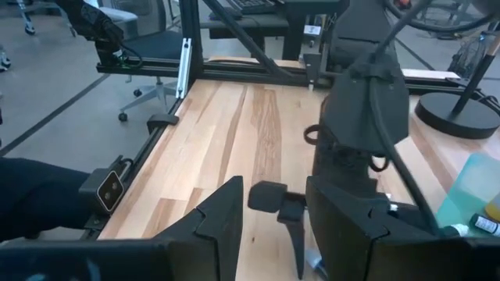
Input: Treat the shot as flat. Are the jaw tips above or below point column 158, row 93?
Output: The jaw tips appear below point column 158, row 93 in the shot.
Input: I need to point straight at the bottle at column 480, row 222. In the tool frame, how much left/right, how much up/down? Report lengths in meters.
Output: It's 0.298 meters to the right and 0.164 meters down in the gripper's frame.
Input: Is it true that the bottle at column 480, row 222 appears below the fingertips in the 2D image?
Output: Yes.
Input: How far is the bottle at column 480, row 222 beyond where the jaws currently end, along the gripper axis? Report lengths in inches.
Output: Roughly 7.2 inches.
